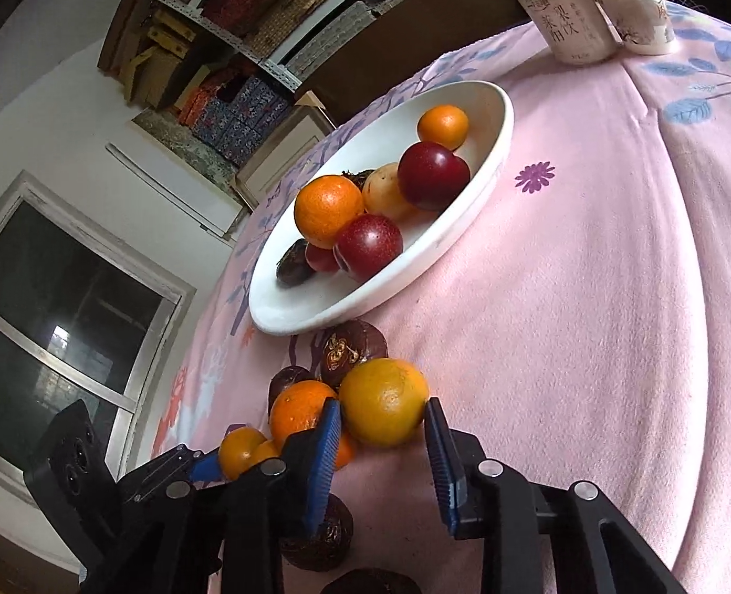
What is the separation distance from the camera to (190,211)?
1.354 metres

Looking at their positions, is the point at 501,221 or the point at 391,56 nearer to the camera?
the point at 501,221

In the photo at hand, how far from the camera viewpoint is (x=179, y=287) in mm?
1321

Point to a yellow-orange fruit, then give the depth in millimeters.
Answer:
(384, 400), 114 millimeters

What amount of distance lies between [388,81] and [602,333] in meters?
1.157

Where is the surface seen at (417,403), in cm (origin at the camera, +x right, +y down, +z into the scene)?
(2.0, 4.0, 11.6)

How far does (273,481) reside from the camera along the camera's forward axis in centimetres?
7.0

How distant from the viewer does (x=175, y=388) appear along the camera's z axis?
1.439ft

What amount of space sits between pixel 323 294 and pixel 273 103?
1341 mm

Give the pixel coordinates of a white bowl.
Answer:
(492, 177)

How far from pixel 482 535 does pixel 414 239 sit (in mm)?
163

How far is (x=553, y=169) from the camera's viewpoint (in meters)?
0.146

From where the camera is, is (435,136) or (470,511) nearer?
(470,511)

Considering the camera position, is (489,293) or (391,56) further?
(391,56)

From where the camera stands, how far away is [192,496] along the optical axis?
61mm

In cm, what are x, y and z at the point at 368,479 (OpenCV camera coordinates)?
(0.1, 8.3, 13.2)

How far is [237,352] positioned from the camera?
1.088 feet

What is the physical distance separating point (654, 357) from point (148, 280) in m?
1.604

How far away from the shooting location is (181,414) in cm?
37.1

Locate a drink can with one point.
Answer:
[564,18]
